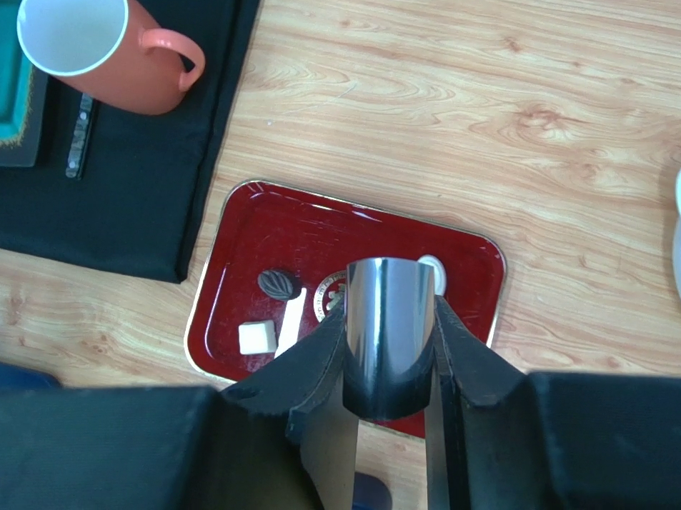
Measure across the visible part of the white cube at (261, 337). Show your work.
Real span: about 2.9 cm
Endpoints: (239, 340), (275, 336)
Span in the image = sqrt((275 - 239)^2 + (340 - 336)^2) = 36 px
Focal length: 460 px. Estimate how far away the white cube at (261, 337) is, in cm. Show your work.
Distance from the camera = focal length * real span / span in the image = 460 * 2.9 / 36 = 37.1 cm
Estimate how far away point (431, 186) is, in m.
0.391
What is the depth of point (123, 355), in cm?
40.1
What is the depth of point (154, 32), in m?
0.324
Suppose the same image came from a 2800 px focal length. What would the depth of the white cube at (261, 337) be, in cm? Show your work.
Distance from the camera = focal length * real span / span in the image = 2800 * 2.9 / 36 = 225.6 cm
